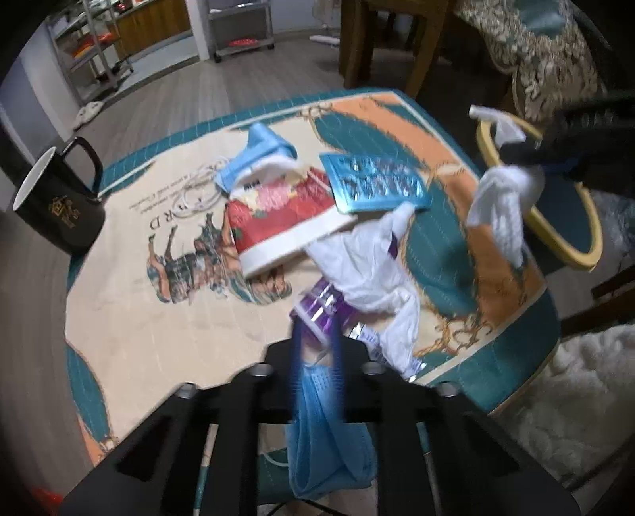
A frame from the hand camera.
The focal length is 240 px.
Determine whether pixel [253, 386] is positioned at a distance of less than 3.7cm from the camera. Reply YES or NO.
NO
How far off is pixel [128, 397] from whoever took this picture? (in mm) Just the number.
132
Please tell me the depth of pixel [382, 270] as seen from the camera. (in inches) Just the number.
6
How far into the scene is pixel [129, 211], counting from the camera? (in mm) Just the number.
208
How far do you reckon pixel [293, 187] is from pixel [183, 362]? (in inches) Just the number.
6
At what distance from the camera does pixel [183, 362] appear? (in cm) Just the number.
15
